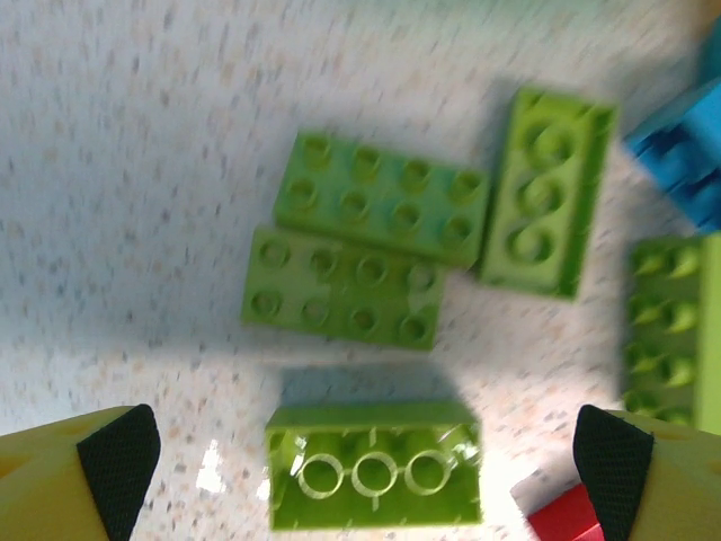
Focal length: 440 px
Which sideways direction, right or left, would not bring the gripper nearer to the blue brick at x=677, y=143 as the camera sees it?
left
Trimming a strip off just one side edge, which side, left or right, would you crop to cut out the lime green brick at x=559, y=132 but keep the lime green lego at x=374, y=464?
right
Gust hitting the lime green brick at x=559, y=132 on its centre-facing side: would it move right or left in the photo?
right
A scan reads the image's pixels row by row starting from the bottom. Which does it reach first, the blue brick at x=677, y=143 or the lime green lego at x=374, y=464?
the lime green lego
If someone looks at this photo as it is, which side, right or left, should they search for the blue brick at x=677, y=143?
right
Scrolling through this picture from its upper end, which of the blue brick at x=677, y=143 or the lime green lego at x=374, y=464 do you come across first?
the blue brick
